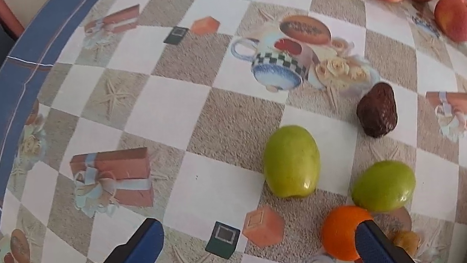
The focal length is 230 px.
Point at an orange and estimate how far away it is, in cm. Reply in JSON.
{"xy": [342, 236], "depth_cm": 13.1}
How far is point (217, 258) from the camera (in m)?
0.15
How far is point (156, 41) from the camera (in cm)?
20.4
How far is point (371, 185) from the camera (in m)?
0.14
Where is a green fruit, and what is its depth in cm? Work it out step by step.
Position in the image: (292, 161)
Opposite edges: (291, 125), (291, 197)
Apparent span = 197 - 125 = 72 px
Actual span ≈ 4.6 cm
Depth = focal length * actual span / apparent span = 230 * 4.6 / 72 = 14.7 cm
